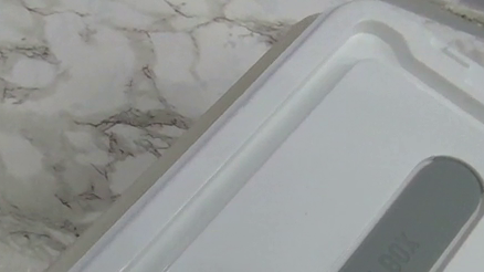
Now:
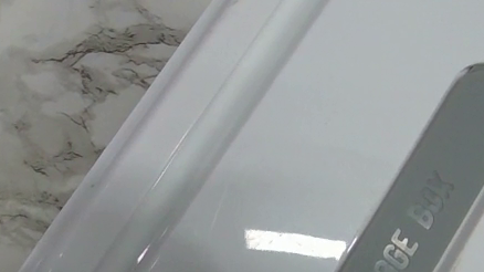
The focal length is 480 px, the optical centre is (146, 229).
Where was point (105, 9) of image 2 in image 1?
[135, 95]
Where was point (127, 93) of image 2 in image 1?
[142, 157]
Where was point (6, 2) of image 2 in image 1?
[63, 79]
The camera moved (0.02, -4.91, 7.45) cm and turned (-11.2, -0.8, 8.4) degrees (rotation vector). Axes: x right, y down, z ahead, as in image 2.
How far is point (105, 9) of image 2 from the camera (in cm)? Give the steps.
Match in image 1: (135, 95)
Lens distortion: small
With the camera's turn undone = (135, 95) rotated by (11.2, 0.8, -8.4) degrees = (113, -10)
Parallax in y = -10 - 9 = -19 px
Pixels from centre = -10 - 229 = -239 px
Depth = (focal length * move down - pixels from centre * move ahead) / parallax = (480 * (-4.91) - (-239) * 7.45) / (-19) = (-2356.8 - (-1780.55)) / (-19) = -576.25 / (-19) = 30.3 cm
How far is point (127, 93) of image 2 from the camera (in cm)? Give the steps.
Match in image 1: (142, 157)
Lens distortion: small
With the camera's turn undone = (142, 157) rotated by (11.2, 0.8, -8.4) degrees = (131, 58)
Parallax in y = 58 - 93 = -35 px
Pixels from centre = 58 - 229 = -171 px
Depth = (focal length * move down - pixels from centre * move ahead) / parallax = (480 * (-4.91) - (-171) * 7.45) / (-35) = (-2356.8 - (-1273.95)) / (-35) = -1082.85 / (-35) = 30.9 cm
